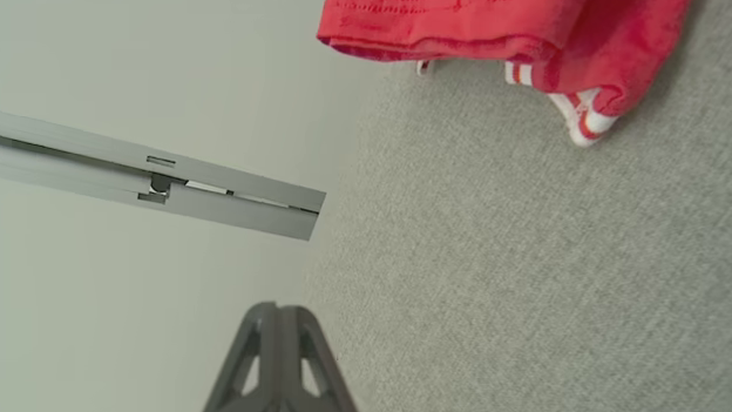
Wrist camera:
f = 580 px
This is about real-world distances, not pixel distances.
Q: how far the spot at <139, 39> from the spot at <49, 109>
Use a full sentence.
A: The vector from the spot at <139, 39> to the spot at <49, 109> has a length of 10.1 centimetres.
Q: Camera distance of the spot at <571, 208>? Use a full sentence.
A: The spot at <571, 208> sits 19.8 centimetres from the camera.
Q: the spot at <49, 109> or the spot at <351, 195> nearer to camera
Use a full sentence.
A: Comparing the spot at <49, 109> with the spot at <351, 195>, the nearer to the camera is the spot at <351, 195>.
Q: Find the depth of the spot at <571, 195>. Use a full sentence.
A: The distance between the lens and the spot at <571, 195> is 20.0 centimetres.
Q: Is the spot at <139, 39> in excess of 60 centimetres from the lens?
A: no
